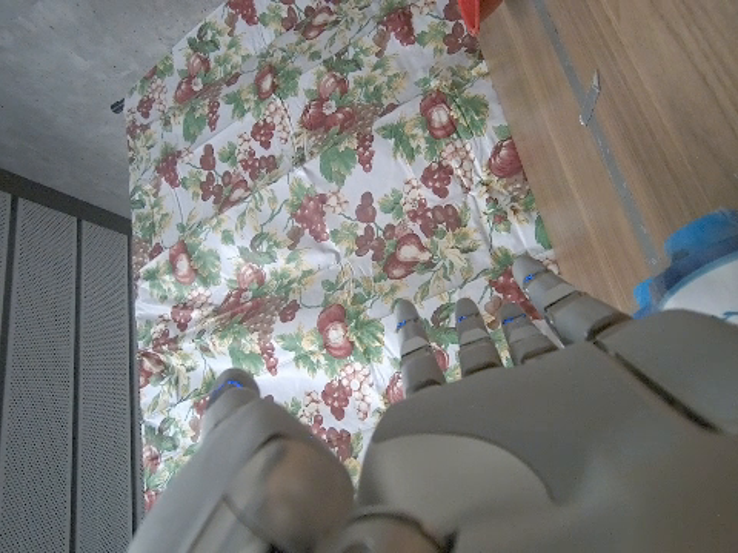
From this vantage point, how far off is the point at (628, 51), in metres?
Around 0.211 metres.

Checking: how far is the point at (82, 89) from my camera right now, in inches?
I'd estimate 42.7 inches.

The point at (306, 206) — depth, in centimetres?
About 71.3 centimetres from the camera.

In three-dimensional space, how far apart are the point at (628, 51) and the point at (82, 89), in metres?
roughly 1.383 metres

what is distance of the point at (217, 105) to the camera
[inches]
34.1 inches, roughly.

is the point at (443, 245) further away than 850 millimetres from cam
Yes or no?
No.

